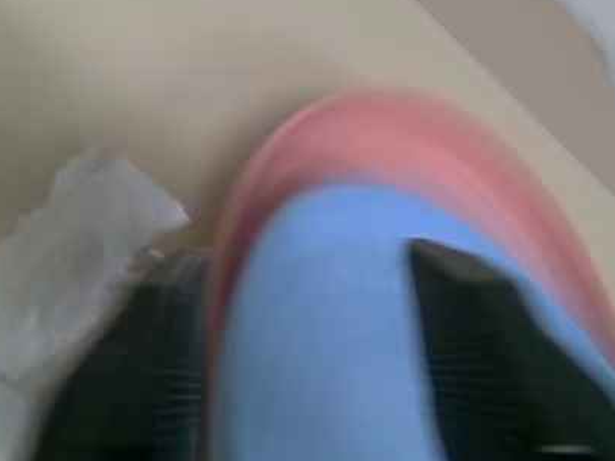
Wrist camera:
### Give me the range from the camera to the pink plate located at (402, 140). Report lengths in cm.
23.0cm

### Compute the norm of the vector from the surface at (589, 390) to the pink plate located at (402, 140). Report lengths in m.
0.169m

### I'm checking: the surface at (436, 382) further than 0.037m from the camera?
yes

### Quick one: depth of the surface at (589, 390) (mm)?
69mm

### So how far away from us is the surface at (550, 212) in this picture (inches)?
10.8in

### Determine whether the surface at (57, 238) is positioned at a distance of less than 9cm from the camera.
no

